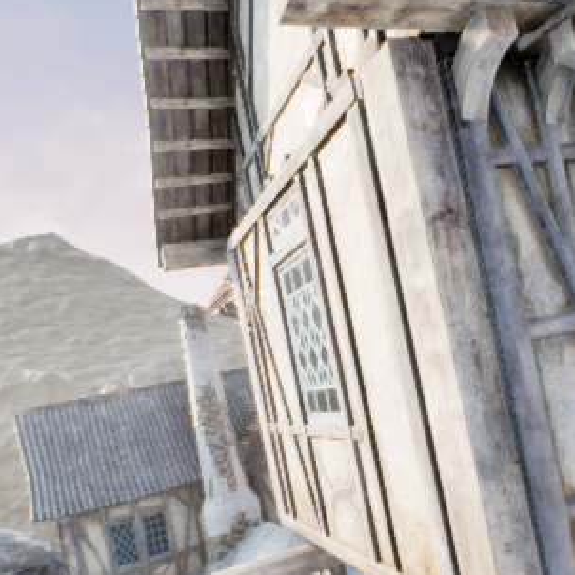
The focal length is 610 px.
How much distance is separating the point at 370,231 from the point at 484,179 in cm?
69

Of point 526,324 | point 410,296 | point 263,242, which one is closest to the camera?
point 526,324

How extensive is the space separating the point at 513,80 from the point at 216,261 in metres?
4.40

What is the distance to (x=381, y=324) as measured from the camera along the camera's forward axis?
138 inches

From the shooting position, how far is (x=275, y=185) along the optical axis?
15.7 feet

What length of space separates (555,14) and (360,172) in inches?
46.9

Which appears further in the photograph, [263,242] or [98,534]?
[98,534]

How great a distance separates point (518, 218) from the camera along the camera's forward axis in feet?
9.97

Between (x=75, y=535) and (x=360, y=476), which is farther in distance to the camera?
(x=75, y=535)

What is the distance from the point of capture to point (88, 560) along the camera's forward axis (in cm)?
1665

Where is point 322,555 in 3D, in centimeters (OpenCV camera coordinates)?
(32, 236, 513)

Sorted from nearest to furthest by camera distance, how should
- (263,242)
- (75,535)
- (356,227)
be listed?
(356,227) → (263,242) → (75,535)

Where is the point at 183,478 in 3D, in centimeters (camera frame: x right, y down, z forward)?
(-296, 564, 1764)

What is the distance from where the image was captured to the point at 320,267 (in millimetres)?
4241

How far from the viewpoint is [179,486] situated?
1755cm

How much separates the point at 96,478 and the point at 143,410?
9.17 ft

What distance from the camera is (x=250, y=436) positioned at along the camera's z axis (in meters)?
18.1

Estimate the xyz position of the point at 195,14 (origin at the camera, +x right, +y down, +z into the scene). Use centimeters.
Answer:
(-80, -244, 597)

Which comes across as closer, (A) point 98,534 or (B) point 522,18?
(B) point 522,18

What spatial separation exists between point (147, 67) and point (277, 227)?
217cm

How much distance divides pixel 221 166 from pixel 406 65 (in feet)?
12.7

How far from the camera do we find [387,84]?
3108 mm

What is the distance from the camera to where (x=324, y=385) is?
4.52 meters
